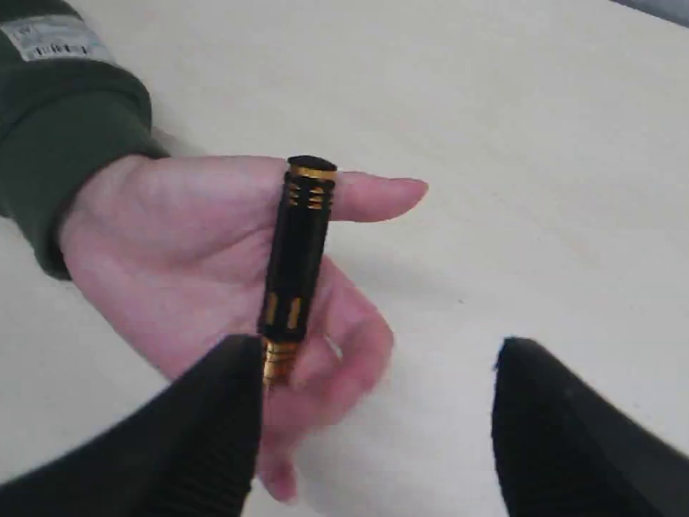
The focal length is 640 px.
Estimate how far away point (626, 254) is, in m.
0.348
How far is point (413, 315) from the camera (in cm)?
34.0
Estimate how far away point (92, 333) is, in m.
0.340
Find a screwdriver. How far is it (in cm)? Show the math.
Location: (298, 259)
Edges: (273, 384), (314, 156)
Size in pixels = √((314 - 273)² + (384 - 156)²) = 232 px
Real size ≈ 7.6 cm
Depth = focal length · real size / size in pixels = 640 · 7.6 / 232 = 21.0 cm
